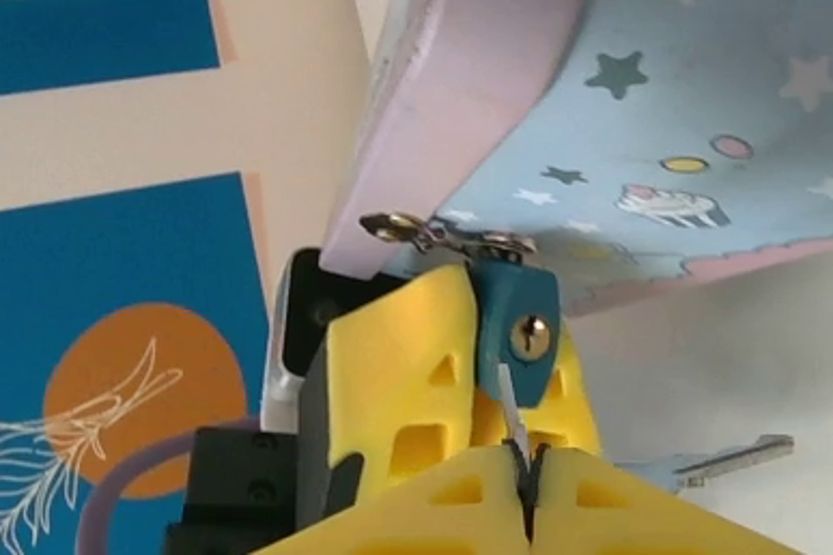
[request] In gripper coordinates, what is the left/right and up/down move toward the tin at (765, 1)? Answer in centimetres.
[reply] right by 2.8 centimetres / up by 4.7 centimetres
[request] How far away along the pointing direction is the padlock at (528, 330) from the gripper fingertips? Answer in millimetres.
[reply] around 54 millimetres
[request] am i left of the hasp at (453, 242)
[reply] no
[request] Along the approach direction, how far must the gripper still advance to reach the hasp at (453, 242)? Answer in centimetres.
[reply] around 8.2 centimetres
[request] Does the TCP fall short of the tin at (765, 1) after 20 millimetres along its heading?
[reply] yes
